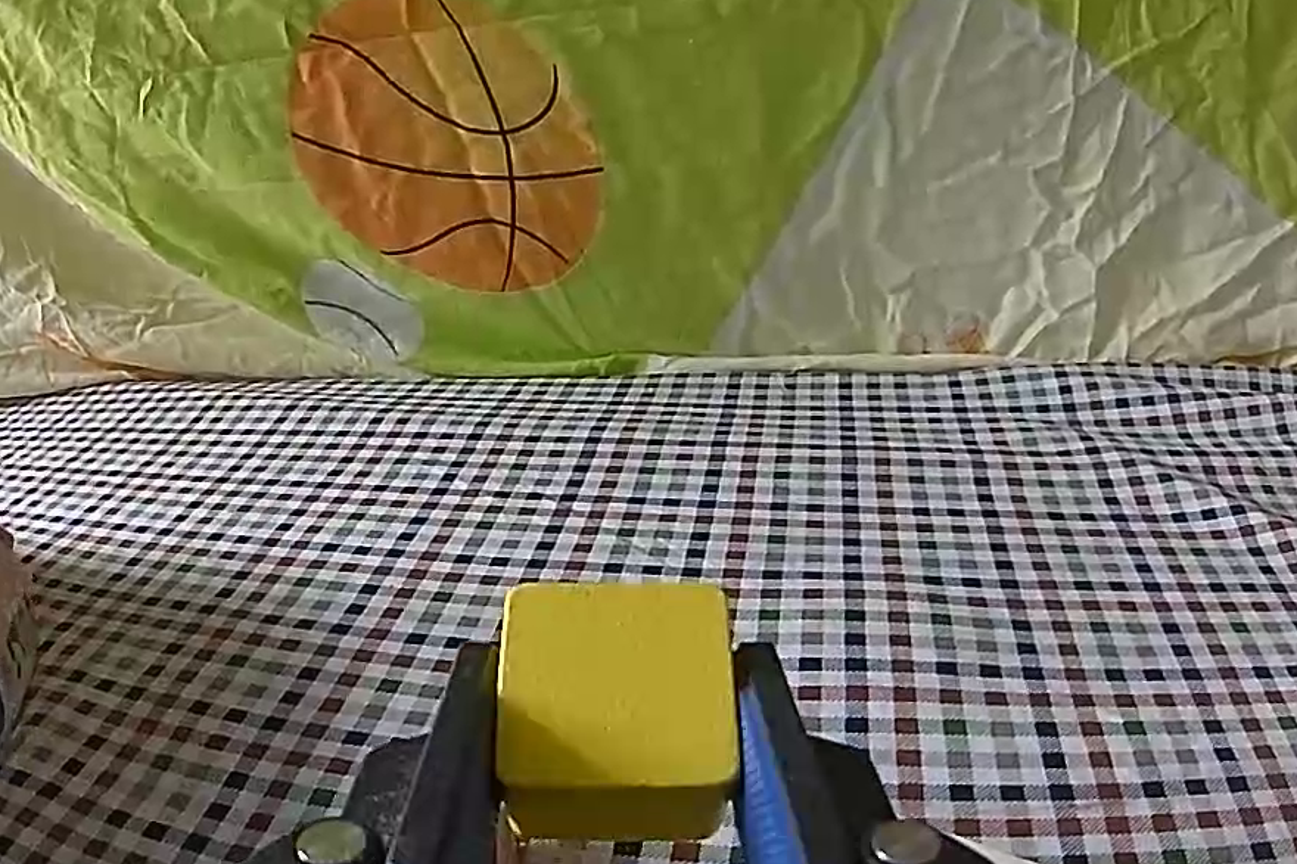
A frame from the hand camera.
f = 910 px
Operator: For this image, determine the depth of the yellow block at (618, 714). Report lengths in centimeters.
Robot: 10.3 centimeters.
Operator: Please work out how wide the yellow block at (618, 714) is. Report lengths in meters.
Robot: About 0.028 meters.
